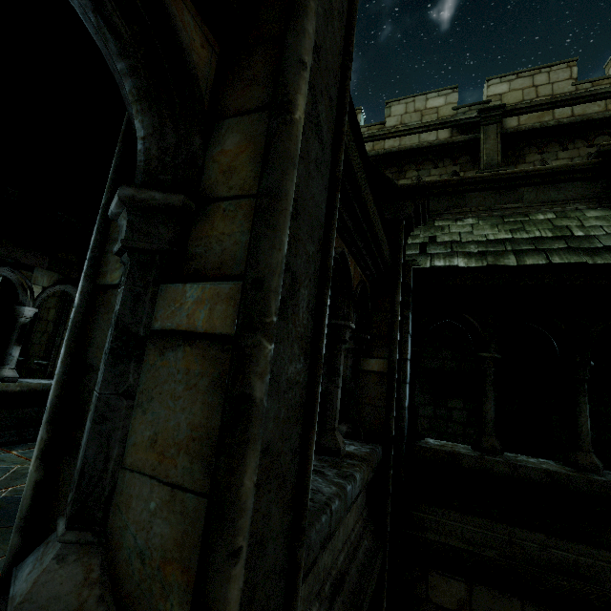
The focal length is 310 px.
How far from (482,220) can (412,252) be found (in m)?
1.50

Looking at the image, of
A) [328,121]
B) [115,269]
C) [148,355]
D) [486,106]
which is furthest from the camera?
[486,106]

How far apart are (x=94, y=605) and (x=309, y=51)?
1692 mm

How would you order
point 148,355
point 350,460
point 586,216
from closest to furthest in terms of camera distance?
point 148,355 < point 350,460 < point 586,216

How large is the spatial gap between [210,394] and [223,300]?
0.88 ft

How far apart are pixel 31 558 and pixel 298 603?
82 centimetres

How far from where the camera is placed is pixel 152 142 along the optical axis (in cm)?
103

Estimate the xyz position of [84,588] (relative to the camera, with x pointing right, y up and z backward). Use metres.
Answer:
(-0.57, -0.73, -0.79)

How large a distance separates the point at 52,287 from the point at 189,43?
6.24 meters

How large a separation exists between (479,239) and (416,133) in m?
6.81

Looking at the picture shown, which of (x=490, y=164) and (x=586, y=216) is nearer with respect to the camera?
(x=586, y=216)

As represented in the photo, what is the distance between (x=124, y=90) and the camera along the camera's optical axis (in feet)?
3.64

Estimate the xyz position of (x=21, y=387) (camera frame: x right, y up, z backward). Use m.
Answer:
(-4.67, -1.34, -5.02)

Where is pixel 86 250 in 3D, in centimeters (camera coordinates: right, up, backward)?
(-432, 108, -602)

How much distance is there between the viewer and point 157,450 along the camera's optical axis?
862 mm

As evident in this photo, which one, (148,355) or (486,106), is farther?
(486,106)

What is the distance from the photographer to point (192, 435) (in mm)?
830

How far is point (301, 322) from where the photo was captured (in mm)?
1069

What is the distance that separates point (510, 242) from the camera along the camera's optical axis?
173 inches

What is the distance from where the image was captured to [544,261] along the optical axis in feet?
12.6

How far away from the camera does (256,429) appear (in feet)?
2.46

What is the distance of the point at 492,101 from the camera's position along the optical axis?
9.08 metres

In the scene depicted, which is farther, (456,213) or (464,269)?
(456,213)
